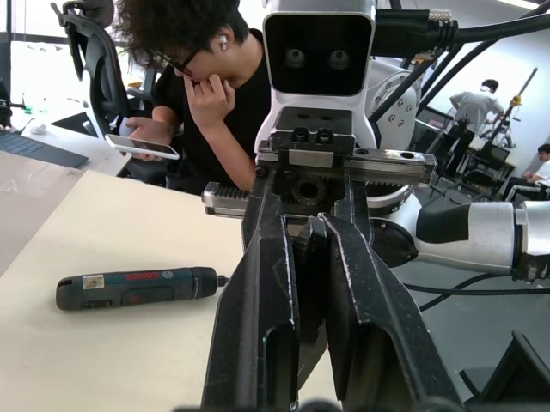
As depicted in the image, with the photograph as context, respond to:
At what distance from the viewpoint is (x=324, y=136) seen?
14.0cm

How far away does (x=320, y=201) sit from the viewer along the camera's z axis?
142mm

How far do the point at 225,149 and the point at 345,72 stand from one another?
68.7 centimetres

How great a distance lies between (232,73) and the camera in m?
0.797

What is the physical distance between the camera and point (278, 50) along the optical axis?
0.442 ft

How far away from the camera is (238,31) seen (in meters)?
0.752

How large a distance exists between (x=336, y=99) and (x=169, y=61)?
666mm

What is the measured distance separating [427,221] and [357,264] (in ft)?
0.908

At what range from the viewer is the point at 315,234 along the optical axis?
0.080 meters

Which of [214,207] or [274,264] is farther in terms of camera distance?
[214,207]

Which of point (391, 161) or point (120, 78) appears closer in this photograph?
point (391, 161)

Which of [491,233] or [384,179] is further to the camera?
[491,233]

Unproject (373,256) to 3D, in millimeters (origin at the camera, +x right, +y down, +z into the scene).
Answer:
(21, 11, 72)

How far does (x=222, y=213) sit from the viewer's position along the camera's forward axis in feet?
0.543

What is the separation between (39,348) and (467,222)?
397 millimetres

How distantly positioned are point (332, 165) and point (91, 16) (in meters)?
1.069

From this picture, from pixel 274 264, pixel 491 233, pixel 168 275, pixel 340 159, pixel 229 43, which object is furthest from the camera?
pixel 229 43

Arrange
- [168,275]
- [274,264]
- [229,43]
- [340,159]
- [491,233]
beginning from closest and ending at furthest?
[274,264], [340,159], [491,233], [168,275], [229,43]

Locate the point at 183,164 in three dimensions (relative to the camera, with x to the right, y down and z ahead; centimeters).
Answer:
(-24.2, -10.7, 90.9)

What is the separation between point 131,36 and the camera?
0.679 metres

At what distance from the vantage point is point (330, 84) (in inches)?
5.86

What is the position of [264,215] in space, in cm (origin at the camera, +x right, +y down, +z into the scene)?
(-0.3, 0.3, 8.9)

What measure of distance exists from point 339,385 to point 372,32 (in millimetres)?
125
